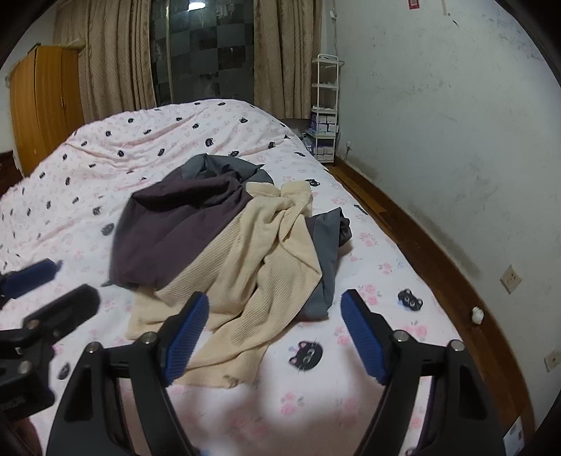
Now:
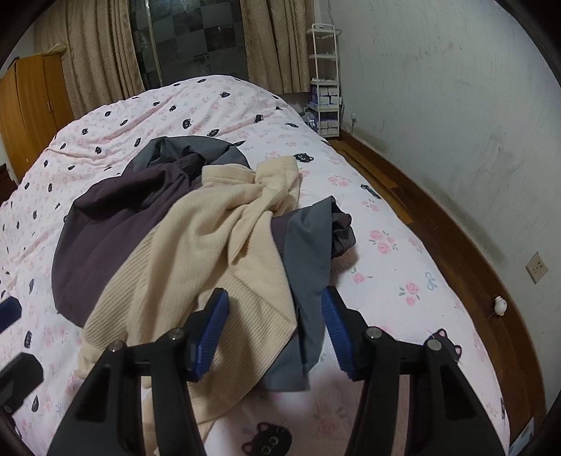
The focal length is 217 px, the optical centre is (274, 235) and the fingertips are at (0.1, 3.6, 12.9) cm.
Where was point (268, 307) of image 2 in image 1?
[305, 265]
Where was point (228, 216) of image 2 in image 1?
[277, 215]
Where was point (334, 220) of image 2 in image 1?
[340, 220]
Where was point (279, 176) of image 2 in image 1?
[304, 194]
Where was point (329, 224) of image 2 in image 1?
[338, 222]
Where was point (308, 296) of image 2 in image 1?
[326, 262]
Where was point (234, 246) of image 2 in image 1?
[282, 232]
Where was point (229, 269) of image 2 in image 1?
[280, 244]
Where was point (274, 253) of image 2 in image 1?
[308, 236]
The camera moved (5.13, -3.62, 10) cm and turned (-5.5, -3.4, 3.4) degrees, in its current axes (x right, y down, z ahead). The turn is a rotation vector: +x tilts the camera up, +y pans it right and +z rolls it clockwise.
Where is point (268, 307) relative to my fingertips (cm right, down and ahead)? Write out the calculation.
Match in image 1: (305, 265)
Lens distortion: small
Without the rotation = (305, 265) rotated by (5.5, 3.4, -3.4) degrees = (319, 242)
Disparity in y = 242 - 307 = -65 px
Pixels from centre = 242 - 235 = 7 px
Depth = (focal length * move down - pixels from centre * move ahead) / disparity = (217 * (-3.62) - 7 * 10) / (-65) = (-785.54 - 70) / (-65) = -855.54 / (-65) = 13.2 cm
Right of the camera: about -0.4 cm
Down from the camera: about 4.6 cm
Offset = (right, down, depth) - fingertips = (-0.4, 4.6, 13.2) - (0.1, 3.6, 12.9) = (-0.5, 1.0, 0.3) cm
Between the fingers? yes
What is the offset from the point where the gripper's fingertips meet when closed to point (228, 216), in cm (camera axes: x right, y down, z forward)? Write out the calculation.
Match in image 1: (277, 215)
Lens distortion: small
Without the rotation = (277, 215) rotated by (5.5, 3.4, -3.4) degrees = (288, 193)
Disparity in x = 288 - 228 = 60 px
Pixels from centre = 288 - 274 = 14 px
Depth = (focal length * move right - pixels from centre * move ahead) / disparity = (217 * 5.13 - 14 * 10) / 60 = (1113.21 - 140) / 60 = 973.21 / 60 = 16.2 cm
Right of the camera = (x - centre x) * depth / focal length = (228 - 274) * 16.2 / 217 = -3.4 cm
Down from the camera = (y - centre y) * depth / focal length = (216 - 235) * 16.2 / 217 = -1.4 cm
Offset = (right, down, depth) - fingertips = (-3.4, -1.4, 16.2) - (0.1, 3.6, 12.9) = (-3.5, -5.0, 3.3) cm
Between the fingers? no
